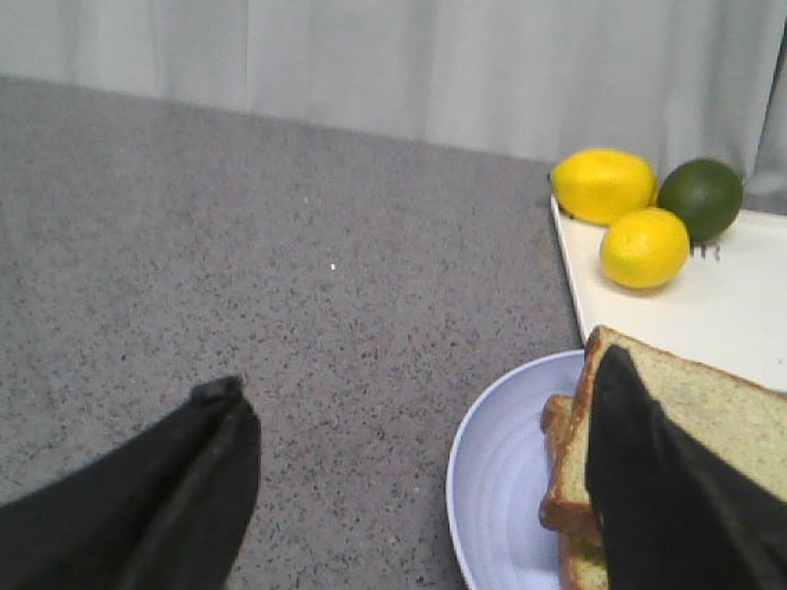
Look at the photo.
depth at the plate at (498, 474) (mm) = 327
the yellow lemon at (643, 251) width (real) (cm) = 6.2
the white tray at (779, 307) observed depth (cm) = 50.2
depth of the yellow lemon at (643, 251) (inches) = 18.7
